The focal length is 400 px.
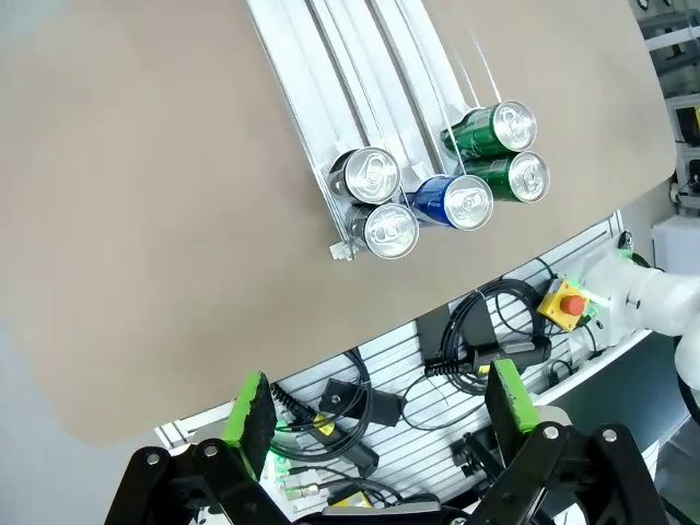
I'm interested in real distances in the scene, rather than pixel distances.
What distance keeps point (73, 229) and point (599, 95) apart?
2.646 feet

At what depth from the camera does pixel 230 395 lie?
1.623ft

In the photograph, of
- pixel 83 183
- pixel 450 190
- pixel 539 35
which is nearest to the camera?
pixel 450 190

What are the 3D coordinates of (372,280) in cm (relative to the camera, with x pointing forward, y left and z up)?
(50.0, -3.0, -1.7)

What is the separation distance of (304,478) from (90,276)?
1.457 feet

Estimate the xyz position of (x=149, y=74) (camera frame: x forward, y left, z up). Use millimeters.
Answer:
(408, 248, 238)

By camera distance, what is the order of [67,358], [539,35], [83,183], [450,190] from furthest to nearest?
[539,35]
[67,358]
[83,183]
[450,190]

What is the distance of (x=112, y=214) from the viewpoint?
43.1cm

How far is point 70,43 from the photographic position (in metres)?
0.376

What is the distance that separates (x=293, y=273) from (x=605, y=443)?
425 mm

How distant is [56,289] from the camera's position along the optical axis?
16.94 inches

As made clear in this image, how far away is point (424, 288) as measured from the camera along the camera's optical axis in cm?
51.5

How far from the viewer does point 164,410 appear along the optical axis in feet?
1.585

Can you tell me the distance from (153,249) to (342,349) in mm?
272

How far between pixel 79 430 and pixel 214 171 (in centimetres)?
43.8

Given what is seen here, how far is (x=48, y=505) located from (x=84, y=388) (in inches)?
36.16

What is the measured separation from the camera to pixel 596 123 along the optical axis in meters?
0.523

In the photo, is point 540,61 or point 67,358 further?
point 540,61

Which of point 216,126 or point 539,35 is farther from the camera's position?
point 539,35

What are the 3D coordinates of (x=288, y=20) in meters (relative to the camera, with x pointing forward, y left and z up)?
(0.421, 0.075, 0.305)

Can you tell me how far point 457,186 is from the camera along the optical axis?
1.164 feet

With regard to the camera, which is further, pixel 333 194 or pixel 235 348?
pixel 235 348

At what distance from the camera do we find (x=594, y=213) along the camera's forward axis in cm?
54.5
